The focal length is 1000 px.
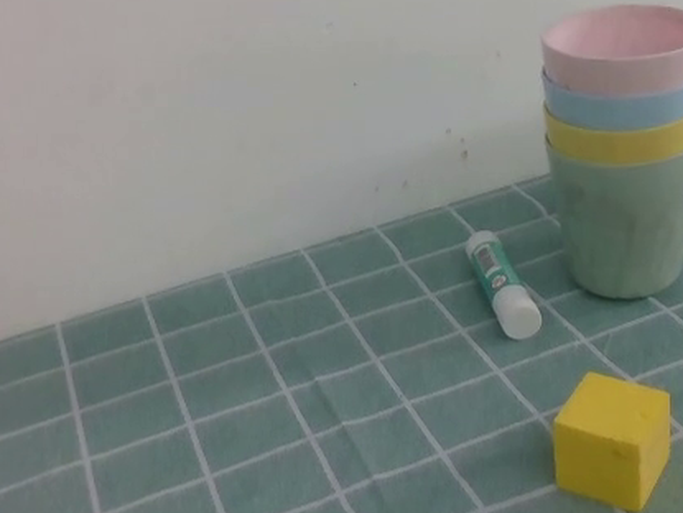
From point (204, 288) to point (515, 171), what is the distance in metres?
0.221

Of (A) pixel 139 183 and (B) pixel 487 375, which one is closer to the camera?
(B) pixel 487 375

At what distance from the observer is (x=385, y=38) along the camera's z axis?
1.936 feet

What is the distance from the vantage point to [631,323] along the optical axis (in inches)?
20.33

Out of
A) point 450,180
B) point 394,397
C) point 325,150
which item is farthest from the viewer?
point 450,180

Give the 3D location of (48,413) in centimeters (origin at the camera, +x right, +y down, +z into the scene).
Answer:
(-14.9, 8.1, 52.8)

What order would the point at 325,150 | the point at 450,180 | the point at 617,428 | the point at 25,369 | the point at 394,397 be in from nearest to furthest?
1. the point at 617,428
2. the point at 394,397
3. the point at 25,369
4. the point at 325,150
5. the point at 450,180

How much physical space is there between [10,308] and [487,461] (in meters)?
0.303

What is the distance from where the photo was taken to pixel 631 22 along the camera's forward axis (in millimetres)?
515

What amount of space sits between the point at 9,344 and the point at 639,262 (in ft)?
1.172

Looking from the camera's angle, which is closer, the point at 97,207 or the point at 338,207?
the point at 97,207

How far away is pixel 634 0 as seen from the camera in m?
0.634

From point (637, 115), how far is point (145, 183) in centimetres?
27.9

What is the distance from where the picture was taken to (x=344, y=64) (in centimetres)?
58.9

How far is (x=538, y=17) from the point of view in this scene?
61.8 cm

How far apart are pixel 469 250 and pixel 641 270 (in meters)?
0.104

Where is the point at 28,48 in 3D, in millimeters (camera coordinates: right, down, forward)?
(-159, -106, 525)

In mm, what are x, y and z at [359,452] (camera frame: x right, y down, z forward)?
(8, 90, 461)

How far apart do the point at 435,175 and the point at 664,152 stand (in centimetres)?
19.7

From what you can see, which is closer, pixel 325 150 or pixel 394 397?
pixel 394 397

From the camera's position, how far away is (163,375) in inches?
21.34

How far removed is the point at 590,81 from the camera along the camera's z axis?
46.6cm

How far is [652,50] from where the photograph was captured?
50.7 centimetres
